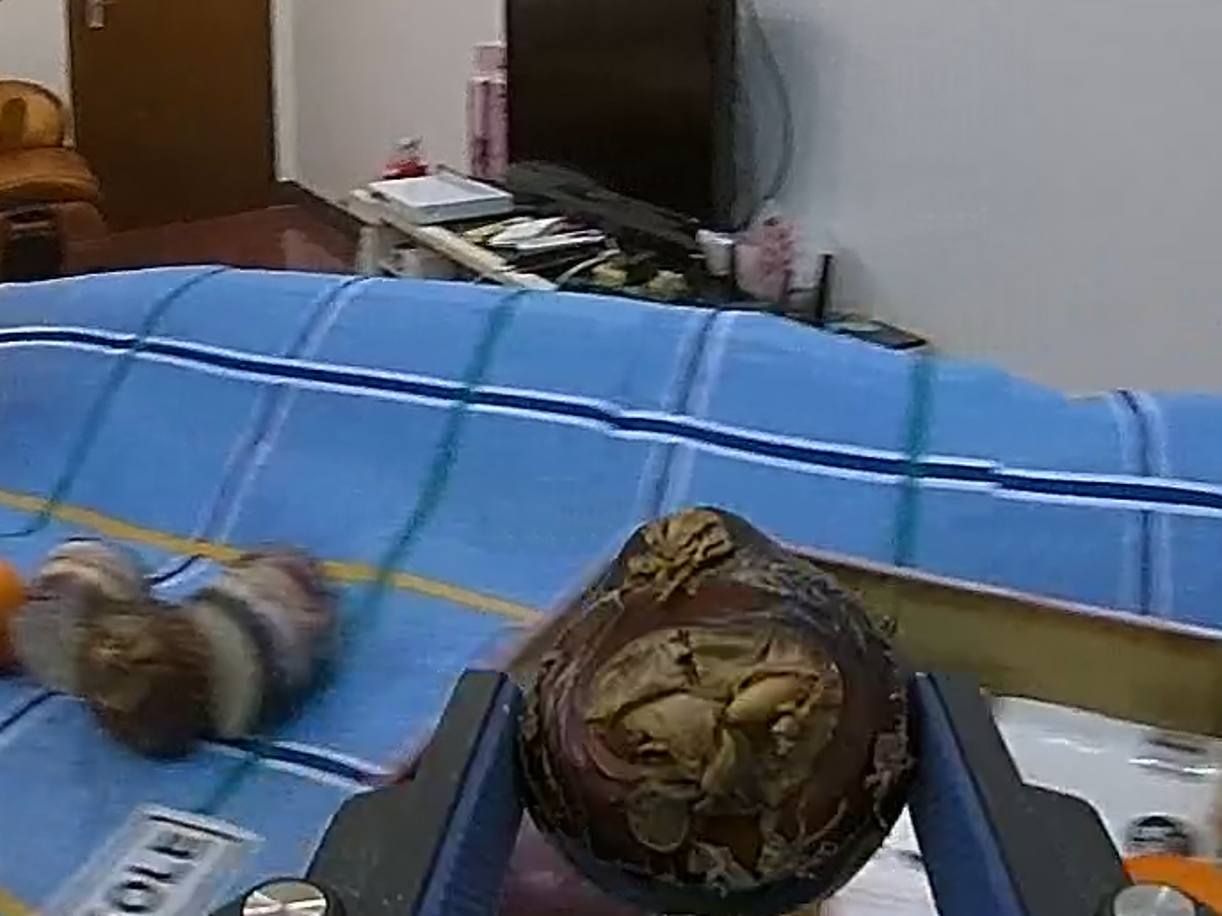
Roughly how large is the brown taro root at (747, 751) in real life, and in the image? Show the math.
Physical size: about 4.0 cm
Edges: (560, 632), (881, 837)
Size in pixels = sqrt((881 - 560)^2 + (837 - 632)^2) = 381 px
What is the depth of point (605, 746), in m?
0.105
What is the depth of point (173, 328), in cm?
41.7
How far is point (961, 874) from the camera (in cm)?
9.0
